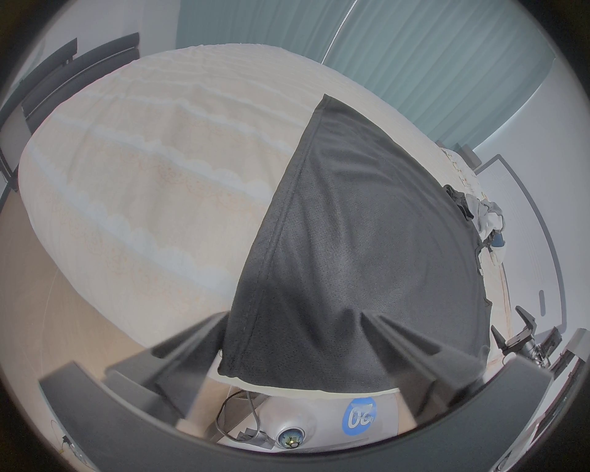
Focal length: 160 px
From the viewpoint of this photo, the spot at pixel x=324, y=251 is 12.5 centimetres away.
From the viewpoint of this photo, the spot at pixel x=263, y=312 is 9.4 centimetres away.
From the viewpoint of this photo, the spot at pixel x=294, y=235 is 12.2 centimetres away.
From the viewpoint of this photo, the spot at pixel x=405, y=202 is 21.0 centimetres away.
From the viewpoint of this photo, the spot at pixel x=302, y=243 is 12.2 centimetres away.
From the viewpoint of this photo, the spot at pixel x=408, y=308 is 13.5 centimetres away.
